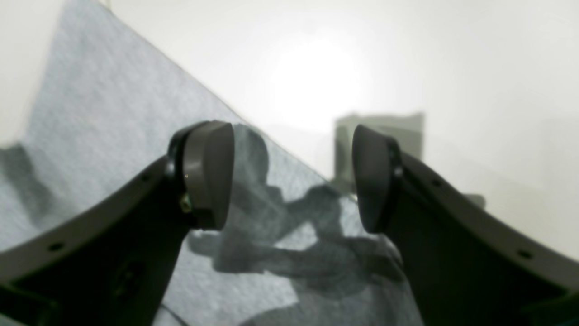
If I'm looking through this camera, how far away is pixel (42, 85) in centimeters? Format: JSON
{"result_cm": 15.9}

How far does the camera sit from pixel (82, 107) in centimeters? Format: JSON
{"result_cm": 15.6}

Check if pixel (370, 38) is closer to camera than pixel (141, 210). Format: JSON
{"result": false}

